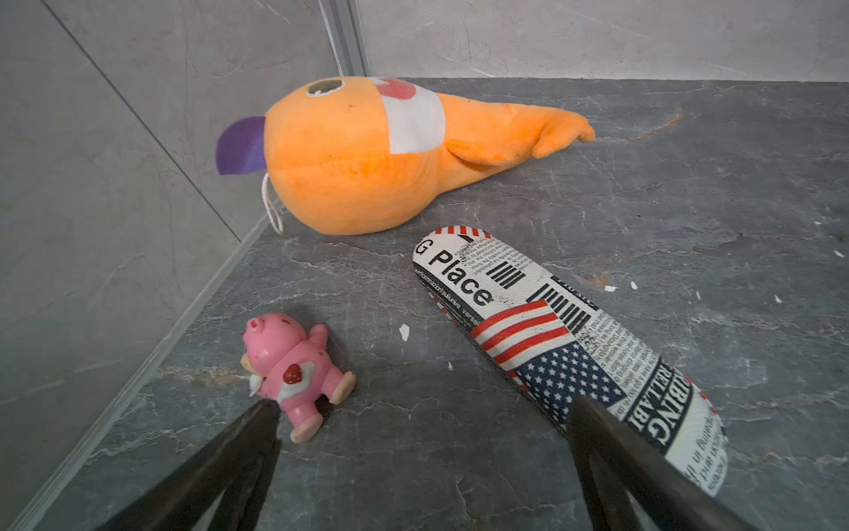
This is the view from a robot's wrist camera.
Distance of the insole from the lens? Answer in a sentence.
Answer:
Looking through the camera, the insole is about 0.142 m away.
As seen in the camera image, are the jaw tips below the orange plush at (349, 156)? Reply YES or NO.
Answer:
YES.
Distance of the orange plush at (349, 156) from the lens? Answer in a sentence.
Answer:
Looking through the camera, the orange plush is about 0.161 m away.
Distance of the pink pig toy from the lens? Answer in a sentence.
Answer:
Looking through the camera, the pink pig toy is about 0.146 m away.
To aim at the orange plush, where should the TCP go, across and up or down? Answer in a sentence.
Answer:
In the wrist camera view, aligning the jaws with the orange plush takes a move of 0.039 m left and 0.060 m up.
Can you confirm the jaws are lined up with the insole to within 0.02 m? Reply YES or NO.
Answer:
NO.
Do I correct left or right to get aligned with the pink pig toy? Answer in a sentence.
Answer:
In this image, the pink pig toy sits on the gripper's left.
